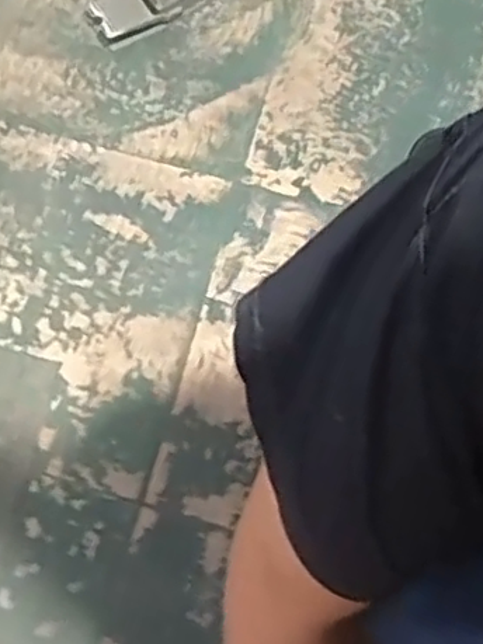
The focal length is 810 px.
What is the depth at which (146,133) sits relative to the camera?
4.170 feet

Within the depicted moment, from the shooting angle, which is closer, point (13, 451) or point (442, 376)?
point (442, 376)

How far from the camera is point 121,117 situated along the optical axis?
127.9 cm

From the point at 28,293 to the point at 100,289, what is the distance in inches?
4.21

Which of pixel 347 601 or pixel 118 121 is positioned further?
pixel 118 121

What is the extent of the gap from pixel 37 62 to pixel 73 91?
0.08 m

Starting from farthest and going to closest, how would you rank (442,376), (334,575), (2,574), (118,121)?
(118,121), (2,574), (334,575), (442,376)

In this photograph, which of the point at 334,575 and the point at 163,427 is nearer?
the point at 334,575

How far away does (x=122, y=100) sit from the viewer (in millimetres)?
1282

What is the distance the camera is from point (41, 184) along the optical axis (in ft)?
4.11

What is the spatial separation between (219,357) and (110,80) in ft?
1.59

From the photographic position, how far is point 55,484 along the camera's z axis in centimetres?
117.7

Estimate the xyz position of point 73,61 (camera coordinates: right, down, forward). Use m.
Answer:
(-0.276, -0.429, 1.295)

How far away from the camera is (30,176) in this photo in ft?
4.12

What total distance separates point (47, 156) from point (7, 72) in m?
0.17

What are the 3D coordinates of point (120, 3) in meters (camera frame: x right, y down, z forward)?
(-0.195, -0.510, 1.254)

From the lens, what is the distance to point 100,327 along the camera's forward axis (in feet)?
4.00

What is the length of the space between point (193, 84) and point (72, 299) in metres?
0.40

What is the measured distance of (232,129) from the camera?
4.186 feet

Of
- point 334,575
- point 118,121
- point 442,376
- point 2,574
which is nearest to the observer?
point 442,376

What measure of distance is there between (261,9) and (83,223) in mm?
469

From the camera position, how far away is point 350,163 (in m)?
1.27

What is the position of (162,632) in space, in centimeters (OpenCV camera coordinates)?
(-10.7, 41.3, 115.1)
